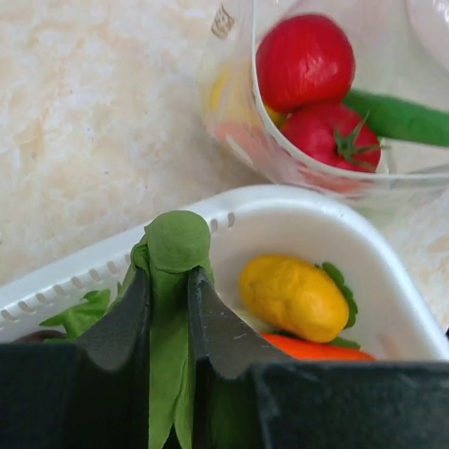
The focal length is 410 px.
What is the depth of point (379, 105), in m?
0.30
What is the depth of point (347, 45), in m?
0.30
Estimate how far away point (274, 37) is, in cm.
30.3
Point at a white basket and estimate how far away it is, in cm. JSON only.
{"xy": [267, 219], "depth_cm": 26.7}
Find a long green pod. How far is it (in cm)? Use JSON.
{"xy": [401, 121], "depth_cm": 28.5}
